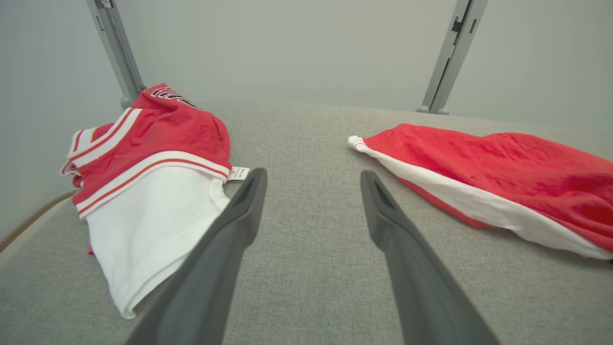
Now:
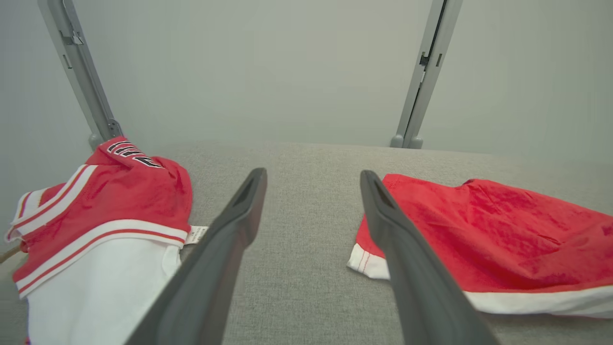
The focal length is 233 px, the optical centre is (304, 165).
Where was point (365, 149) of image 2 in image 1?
[394, 111]
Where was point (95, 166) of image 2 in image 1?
[140, 110]
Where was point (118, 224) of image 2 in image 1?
[168, 154]
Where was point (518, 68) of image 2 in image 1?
[558, 37]
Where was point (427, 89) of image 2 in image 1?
[458, 58]
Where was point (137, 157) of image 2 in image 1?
[181, 99]
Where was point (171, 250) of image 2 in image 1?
[216, 183]
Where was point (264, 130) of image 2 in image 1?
[287, 98]
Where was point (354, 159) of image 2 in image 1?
[383, 119]
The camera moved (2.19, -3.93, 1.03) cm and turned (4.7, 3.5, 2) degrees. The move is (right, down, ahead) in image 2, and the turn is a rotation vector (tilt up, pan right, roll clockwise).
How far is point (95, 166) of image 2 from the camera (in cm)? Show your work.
Match in image 1: (140, 110)
Lens distortion: too large to triangulate
Depth by eye ≈ 25.7 cm
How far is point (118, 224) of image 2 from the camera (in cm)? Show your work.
Match in image 1: (168, 154)
Lens distortion: small
Corrected for the turn = (168, 154) rotated by (-4.7, -3.5, -2) degrees = (148, 178)
Parallax in y = 178 - 224 = -46 px
Pixels from centre = 178 - 165 = 13 px
Depth = (focal length * move down - pixels from centre * move ahead) / parallax = (233 * (-3.93) - 13 * 1.03) / (-46) = (-915.69 - 13.39) / (-46) = -929.08 / (-46) = 20.2 cm
